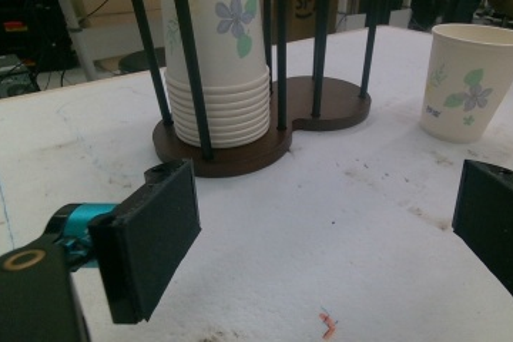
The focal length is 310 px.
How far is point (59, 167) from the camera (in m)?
0.213
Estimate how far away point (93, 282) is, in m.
0.134
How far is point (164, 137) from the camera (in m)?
0.229
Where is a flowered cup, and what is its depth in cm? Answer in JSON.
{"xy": [479, 53], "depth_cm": 21.5}
